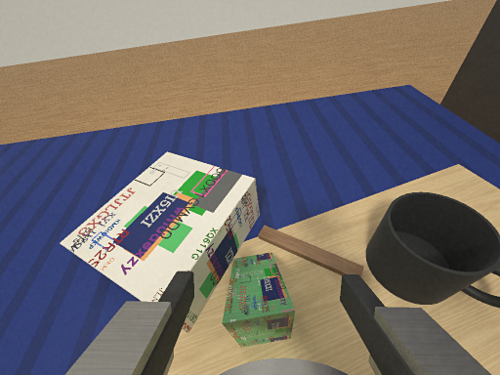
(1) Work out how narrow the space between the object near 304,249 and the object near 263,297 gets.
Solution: roughly 0.010 m
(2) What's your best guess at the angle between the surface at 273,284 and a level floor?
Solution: roughly 47 deg
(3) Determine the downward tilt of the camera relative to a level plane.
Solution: roughly 46 deg
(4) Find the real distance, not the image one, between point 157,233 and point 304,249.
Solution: roughly 0.174 m
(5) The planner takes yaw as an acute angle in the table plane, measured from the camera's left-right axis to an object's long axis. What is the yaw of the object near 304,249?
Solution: roughly 30 deg
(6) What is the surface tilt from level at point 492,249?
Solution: roughly 90 deg
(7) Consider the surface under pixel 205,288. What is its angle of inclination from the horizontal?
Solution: roughly 90 deg
